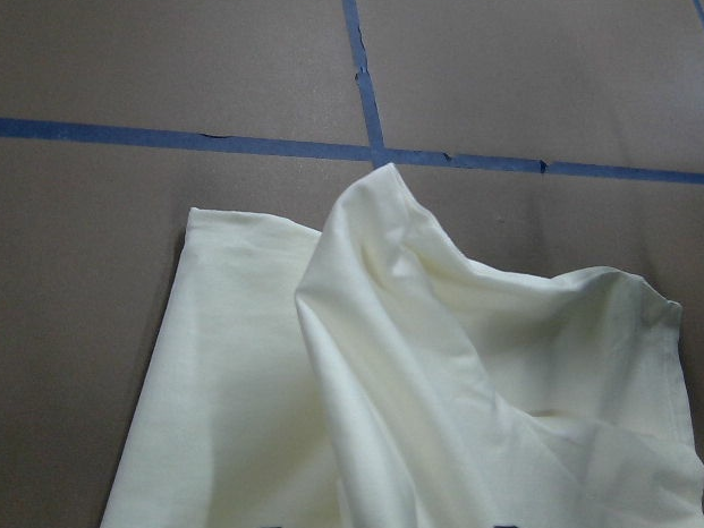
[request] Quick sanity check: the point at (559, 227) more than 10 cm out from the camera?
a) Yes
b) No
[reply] a
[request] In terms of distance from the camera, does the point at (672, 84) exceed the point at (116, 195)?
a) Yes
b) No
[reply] a
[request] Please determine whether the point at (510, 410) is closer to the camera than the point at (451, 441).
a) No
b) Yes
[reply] a
